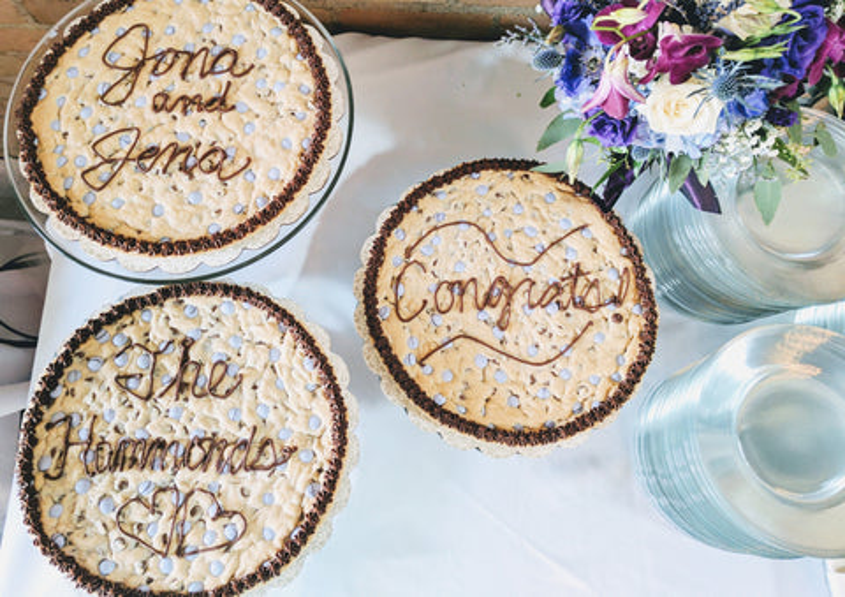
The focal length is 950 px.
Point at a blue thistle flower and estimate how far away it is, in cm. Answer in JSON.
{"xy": [740, 88], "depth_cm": 76.5}
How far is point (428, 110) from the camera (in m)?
1.10
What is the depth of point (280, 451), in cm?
92.2
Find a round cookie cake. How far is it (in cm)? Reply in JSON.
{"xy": [504, 309], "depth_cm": 96.0}
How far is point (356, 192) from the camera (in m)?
1.07
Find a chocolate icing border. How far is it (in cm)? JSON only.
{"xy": [458, 420], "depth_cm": 93.3}
